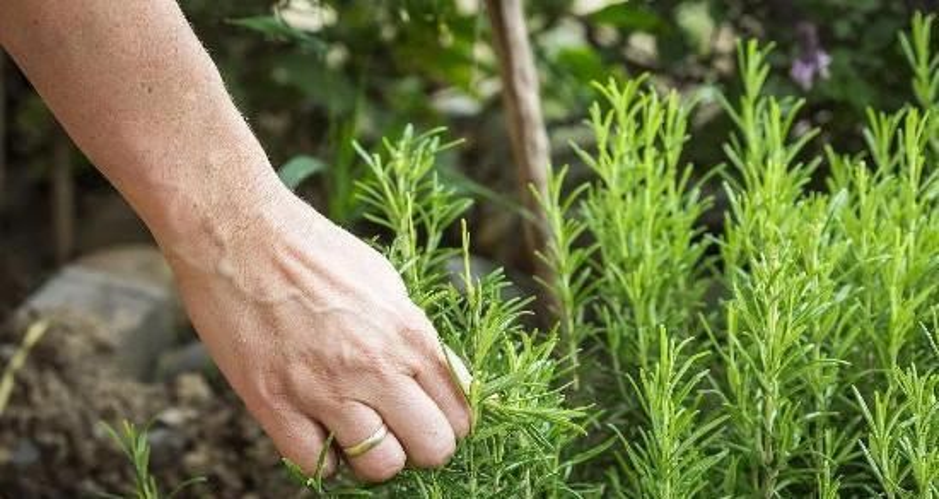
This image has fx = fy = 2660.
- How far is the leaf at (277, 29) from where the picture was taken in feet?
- 6.3 feet
